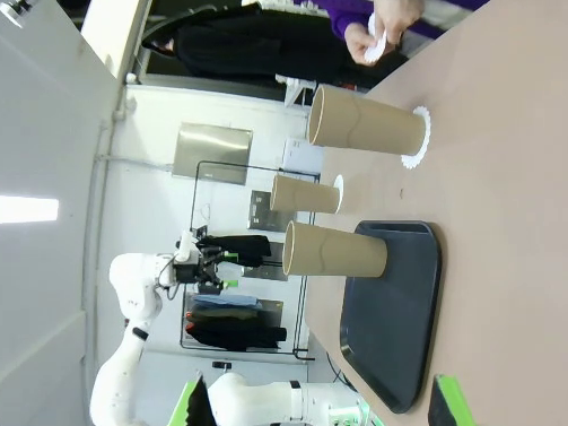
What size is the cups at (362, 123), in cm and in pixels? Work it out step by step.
True size ≈ 16.8 cm
Edge pixels: (309, 113), (424, 135)
Size in the image = √((424 − 309)² + (135 − 113)²) = 117 px
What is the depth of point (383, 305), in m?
0.646
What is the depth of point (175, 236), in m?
4.049
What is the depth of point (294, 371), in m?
4.461
